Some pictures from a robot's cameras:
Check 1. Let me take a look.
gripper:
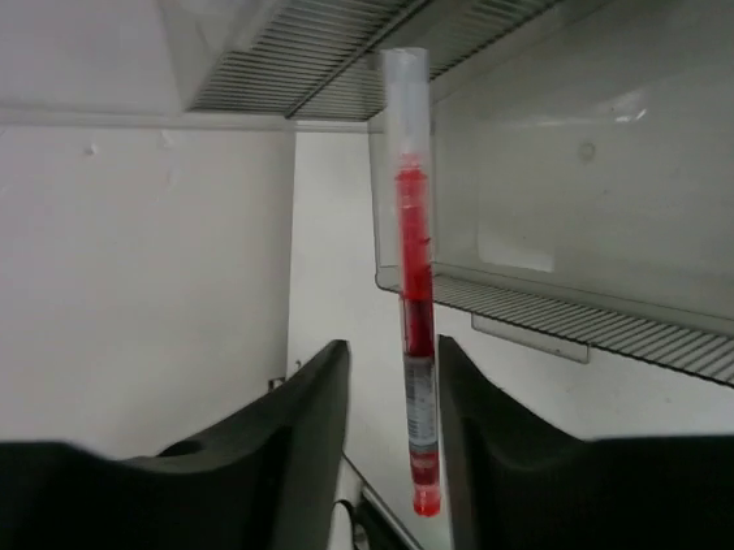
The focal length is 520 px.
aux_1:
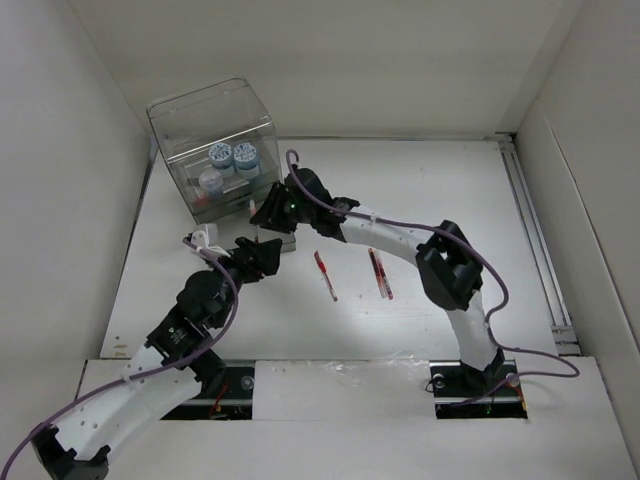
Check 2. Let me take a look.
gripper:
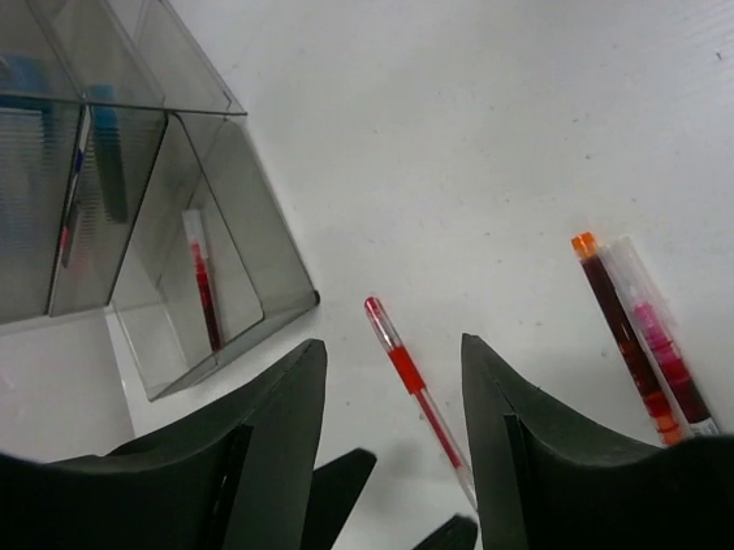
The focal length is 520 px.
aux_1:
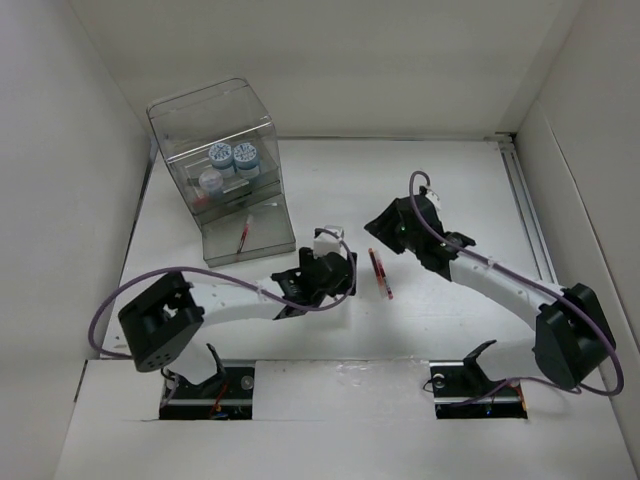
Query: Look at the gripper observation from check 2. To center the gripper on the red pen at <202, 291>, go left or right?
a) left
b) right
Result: a
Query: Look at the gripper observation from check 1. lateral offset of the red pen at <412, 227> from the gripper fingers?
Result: 0.2 inches right
